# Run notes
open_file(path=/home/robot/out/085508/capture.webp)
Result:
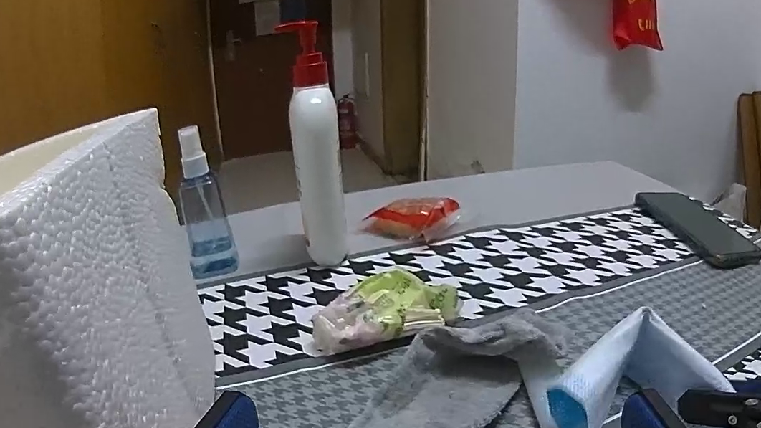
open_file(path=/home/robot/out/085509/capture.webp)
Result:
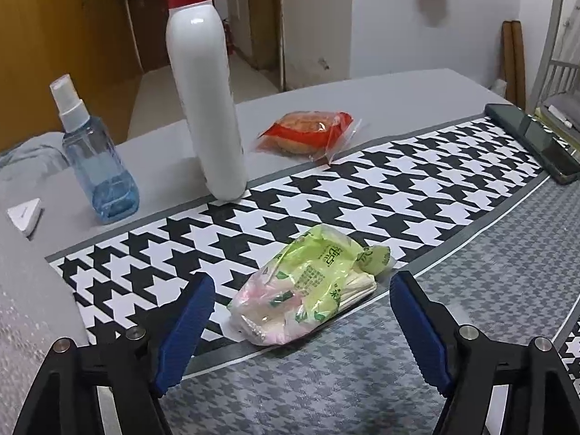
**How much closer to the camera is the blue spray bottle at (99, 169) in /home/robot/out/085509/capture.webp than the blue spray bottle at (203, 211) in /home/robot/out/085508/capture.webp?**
15.0 centimetres

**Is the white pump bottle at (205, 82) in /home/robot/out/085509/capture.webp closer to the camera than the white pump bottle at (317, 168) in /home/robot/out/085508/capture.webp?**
Yes

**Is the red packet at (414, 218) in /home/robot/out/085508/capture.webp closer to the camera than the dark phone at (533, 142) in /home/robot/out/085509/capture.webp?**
No

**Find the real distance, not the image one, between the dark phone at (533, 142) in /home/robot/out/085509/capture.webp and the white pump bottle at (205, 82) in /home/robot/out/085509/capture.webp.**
Approx. 36.6 centimetres

